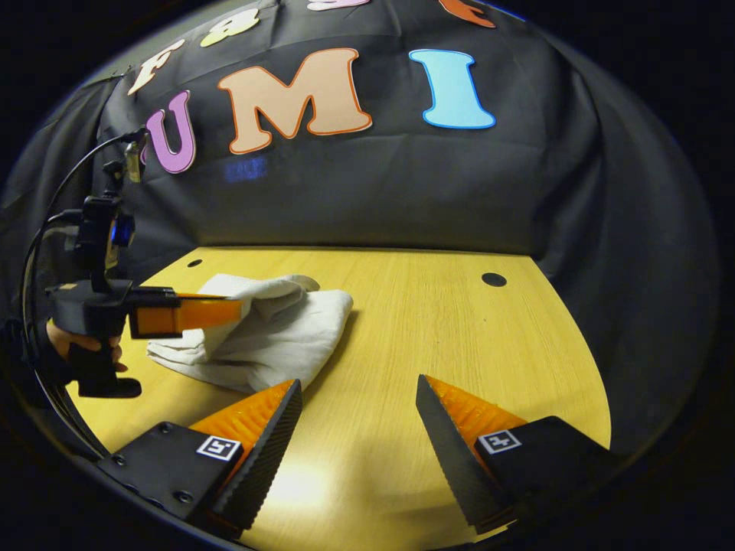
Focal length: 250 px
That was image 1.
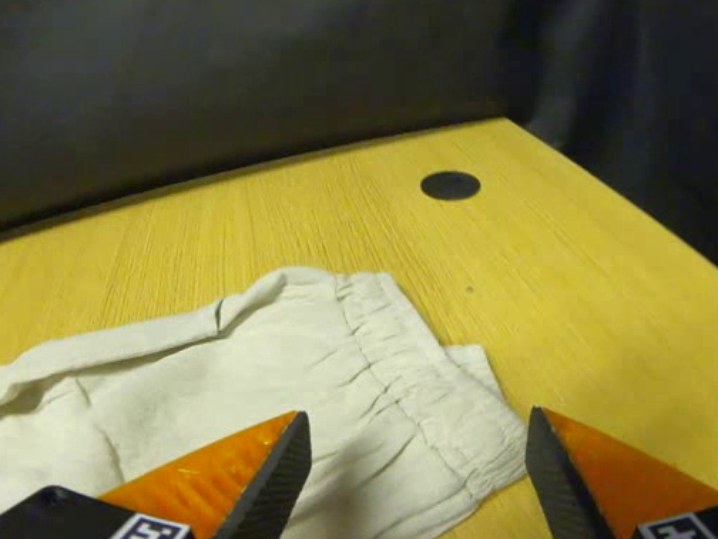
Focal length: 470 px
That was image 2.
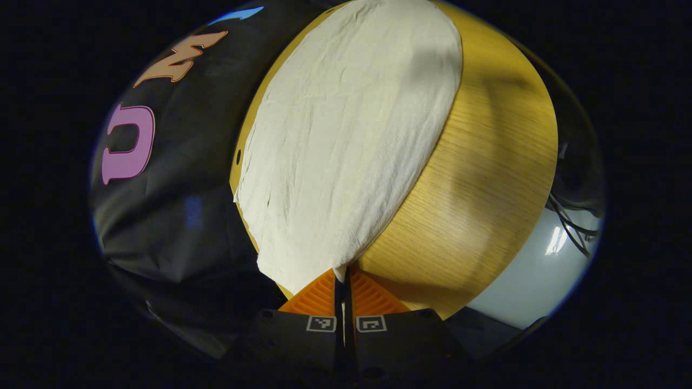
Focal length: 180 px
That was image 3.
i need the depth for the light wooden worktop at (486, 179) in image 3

0.072 meters or so.

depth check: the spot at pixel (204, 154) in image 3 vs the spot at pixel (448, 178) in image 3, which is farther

The spot at pixel (204, 154) in image 3 is the more distant one.

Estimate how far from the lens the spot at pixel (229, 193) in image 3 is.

About 0.596 meters from the camera.

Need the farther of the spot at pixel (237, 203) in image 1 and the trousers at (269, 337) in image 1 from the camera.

the spot at pixel (237, 203) in image 1

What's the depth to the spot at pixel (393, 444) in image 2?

It's about 0.203 meters away.

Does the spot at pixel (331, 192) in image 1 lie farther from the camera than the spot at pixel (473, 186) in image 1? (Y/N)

Y

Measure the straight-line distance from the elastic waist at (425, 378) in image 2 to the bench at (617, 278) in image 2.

Best guess: 0.174 meters.

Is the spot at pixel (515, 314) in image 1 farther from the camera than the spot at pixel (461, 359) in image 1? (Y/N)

Y

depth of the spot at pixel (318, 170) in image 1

Approximately 0.547 meters.

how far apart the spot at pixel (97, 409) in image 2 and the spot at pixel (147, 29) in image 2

My estimate is 0.344 meters.

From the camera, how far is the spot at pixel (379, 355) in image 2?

About 0.252 meters from the camera.

